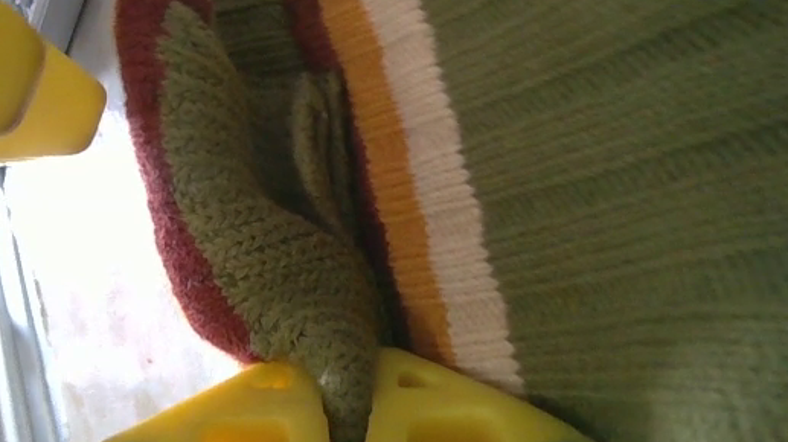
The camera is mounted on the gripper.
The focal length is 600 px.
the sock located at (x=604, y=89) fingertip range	5.9 cm.
